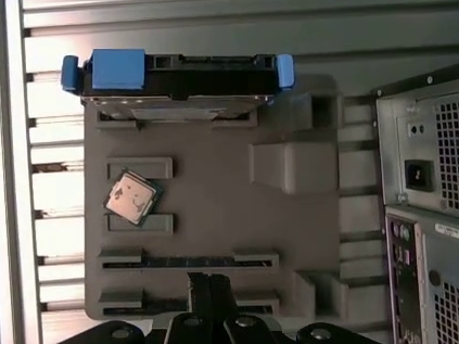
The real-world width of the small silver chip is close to 3.6 cm.
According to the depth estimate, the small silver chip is 35.2 cm from the camera.
